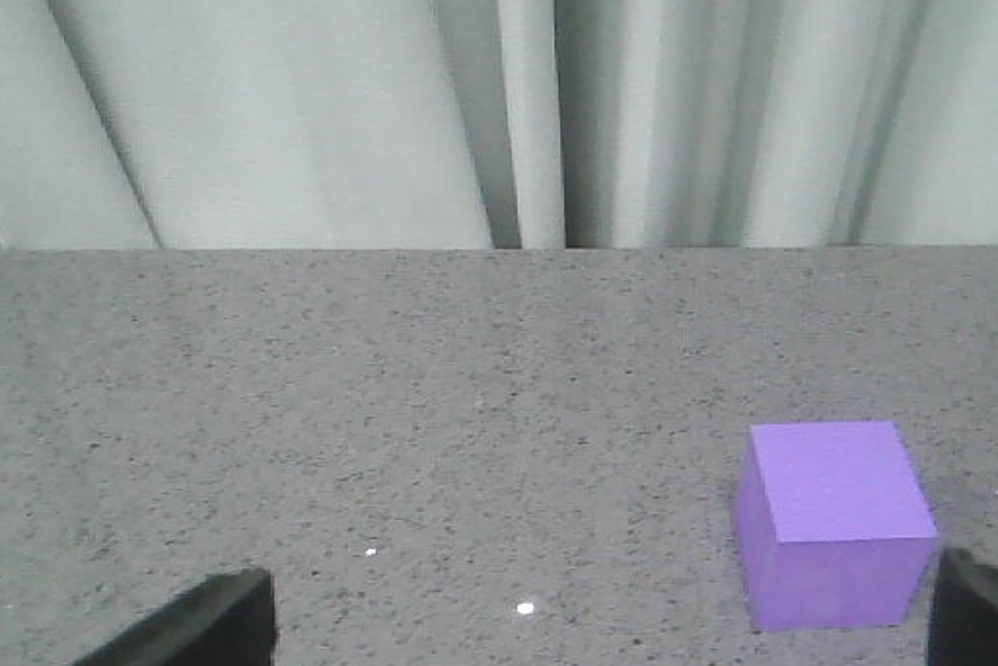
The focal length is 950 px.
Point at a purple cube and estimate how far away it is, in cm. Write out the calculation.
Location: (837, 534)
Edges: (831, 423), (839, 625)
Apparent span = √((839 − 831)² + (625 − 423)²) = 202 px
Real span ≈ 8.2 cm
Depth = focal length × real span / apparent span = 950 × 8.2 / 202 = 38.6 cm
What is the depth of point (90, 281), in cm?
54.9
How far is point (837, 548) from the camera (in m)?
0.36
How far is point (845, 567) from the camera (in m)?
0.36
